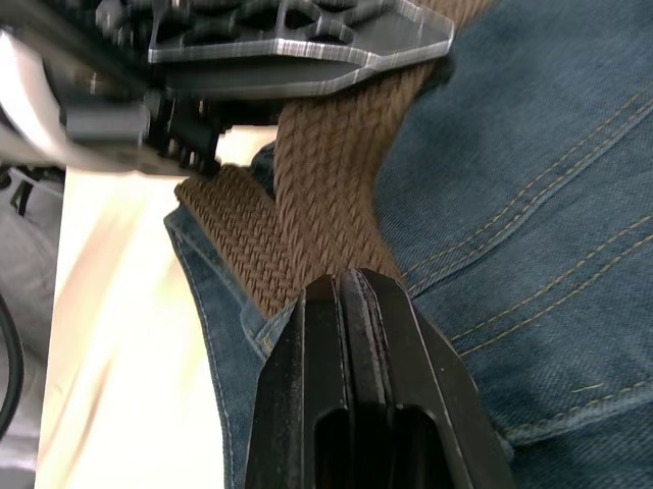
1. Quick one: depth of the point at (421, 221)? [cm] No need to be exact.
Approximately 17 cm.
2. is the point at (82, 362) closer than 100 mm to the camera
No
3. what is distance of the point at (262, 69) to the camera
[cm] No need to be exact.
The point at (262, 69) sits about 10 cm away.
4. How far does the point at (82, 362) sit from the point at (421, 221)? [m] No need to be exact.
Just about 0.24 m.
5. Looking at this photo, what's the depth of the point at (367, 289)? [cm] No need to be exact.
Looks like 8 cm.
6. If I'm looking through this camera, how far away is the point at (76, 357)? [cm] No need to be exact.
Close to 27 cm.
